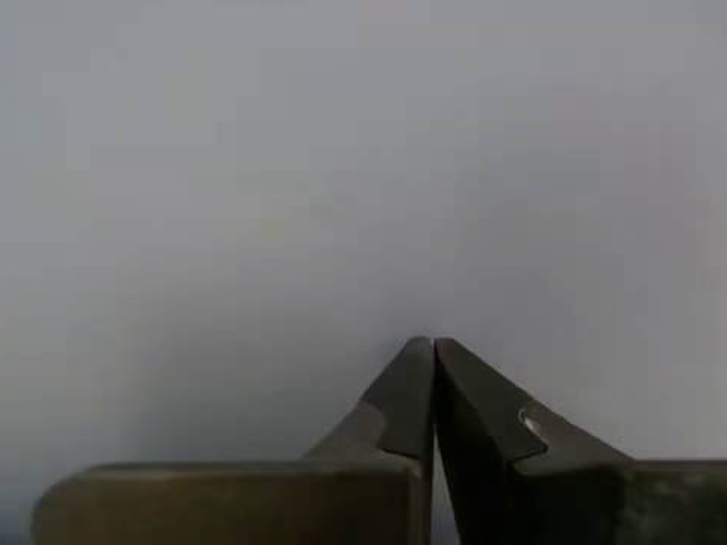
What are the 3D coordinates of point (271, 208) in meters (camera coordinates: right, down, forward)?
(-0.021, -0.015, 0.113)

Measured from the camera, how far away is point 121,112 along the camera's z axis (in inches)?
4.35

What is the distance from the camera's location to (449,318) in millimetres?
115

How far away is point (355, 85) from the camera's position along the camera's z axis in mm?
110

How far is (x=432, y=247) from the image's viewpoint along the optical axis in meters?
0.114

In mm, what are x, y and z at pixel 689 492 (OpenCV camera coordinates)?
(24, 16, 34)

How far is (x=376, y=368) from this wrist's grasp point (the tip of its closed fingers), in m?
0.014

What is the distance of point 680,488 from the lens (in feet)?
0.112

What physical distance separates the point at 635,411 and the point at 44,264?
14.5 cm

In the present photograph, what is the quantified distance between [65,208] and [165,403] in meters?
0.050

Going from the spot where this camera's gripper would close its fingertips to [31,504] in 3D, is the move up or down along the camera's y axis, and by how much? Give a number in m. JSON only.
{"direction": "down", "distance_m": 0.036}

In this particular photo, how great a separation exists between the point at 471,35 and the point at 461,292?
58 millimetres

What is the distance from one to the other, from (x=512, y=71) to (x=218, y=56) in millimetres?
66

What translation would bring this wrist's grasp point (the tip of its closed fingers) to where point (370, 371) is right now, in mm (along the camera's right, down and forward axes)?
(-13, 3, 8)

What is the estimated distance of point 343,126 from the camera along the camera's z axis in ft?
0.364

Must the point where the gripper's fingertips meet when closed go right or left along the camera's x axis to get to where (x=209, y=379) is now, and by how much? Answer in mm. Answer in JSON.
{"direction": "left", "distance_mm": 51}

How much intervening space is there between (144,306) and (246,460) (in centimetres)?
4.4

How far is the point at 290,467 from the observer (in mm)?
36

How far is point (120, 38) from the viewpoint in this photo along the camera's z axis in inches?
4.28

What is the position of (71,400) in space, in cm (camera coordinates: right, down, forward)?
(-6.8, 3.0, 11.7)

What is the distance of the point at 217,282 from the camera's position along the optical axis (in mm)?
114
